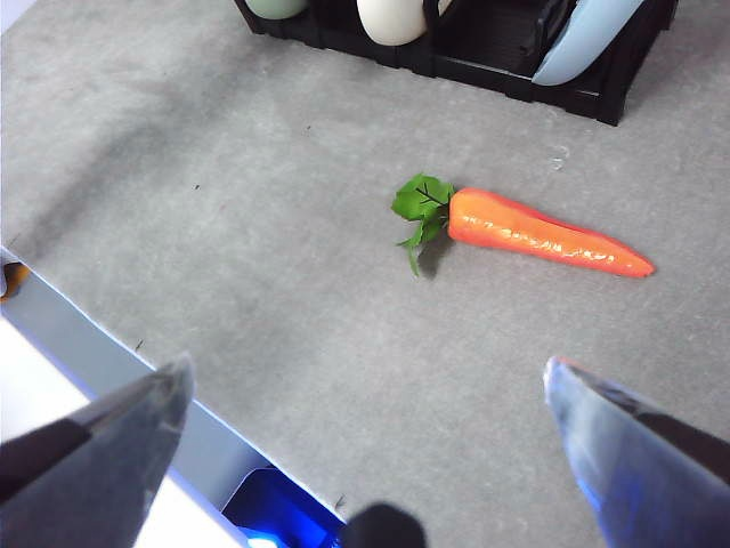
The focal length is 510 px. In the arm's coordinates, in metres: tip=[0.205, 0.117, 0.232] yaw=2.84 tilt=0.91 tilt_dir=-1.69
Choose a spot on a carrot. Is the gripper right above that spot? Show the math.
Carrot: pixel (548, 235)
Where the gripper would land: (450, 485)
Error right in the image: about 0.081 m
Error up in the image: about 0.153 m
Image right, in the arm's axes = (cos(yaw), sin(yaw)) = (cos(2.84), sin(2.84)) = (-0.955, 0.297)
Image up, in the arm's axes = (-sin(yaw), cos(yaw)) = (-0.297, -0.955)
Move = error right * image right + error up * image up = 0.081 * (-0.955, 0.297) + 0.153 * (-0.297, -0.955) = (-0.123, -0.122) m
Target = tip + move = (0.205, 0.117) + (-0.123, -0.122) = (0.082, -0.005) m
Distance to move = sqrt((-0.123)^2 + (-0.122)^2) = 0.173 m
Lined up (within 0.02 m)? 0.173 >= 0.02, so no
